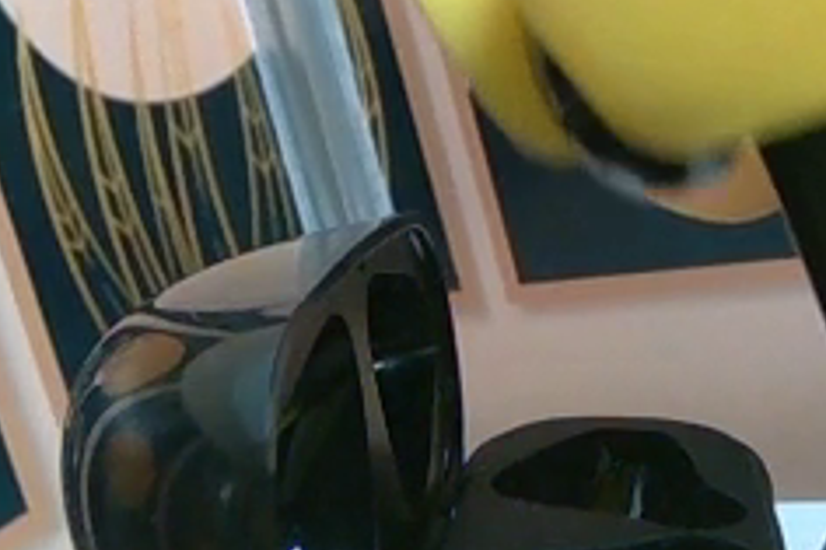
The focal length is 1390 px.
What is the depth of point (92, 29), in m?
0.745
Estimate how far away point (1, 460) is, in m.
0.659
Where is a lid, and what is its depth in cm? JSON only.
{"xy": [264, 429], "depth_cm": 6.3}
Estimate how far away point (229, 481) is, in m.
0.062
